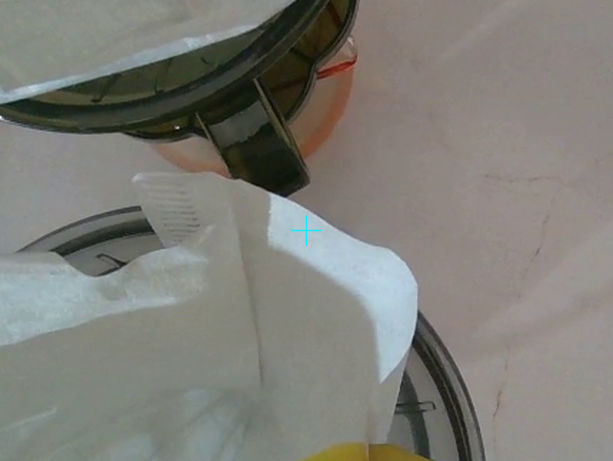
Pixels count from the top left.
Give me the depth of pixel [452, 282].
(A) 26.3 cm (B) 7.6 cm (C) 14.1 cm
(A) 26.3 cm

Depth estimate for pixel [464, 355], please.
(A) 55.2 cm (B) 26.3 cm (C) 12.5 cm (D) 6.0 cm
(B) 26.3 cm

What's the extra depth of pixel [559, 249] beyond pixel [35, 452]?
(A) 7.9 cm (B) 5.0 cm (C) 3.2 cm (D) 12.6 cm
(D) 12.6 cm

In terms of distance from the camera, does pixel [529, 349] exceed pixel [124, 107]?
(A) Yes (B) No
(A) Yes

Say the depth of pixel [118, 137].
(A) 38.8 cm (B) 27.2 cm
(B) 27.2 cm

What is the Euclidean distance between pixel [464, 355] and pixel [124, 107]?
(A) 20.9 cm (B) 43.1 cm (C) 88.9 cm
(A) 20.9 cm

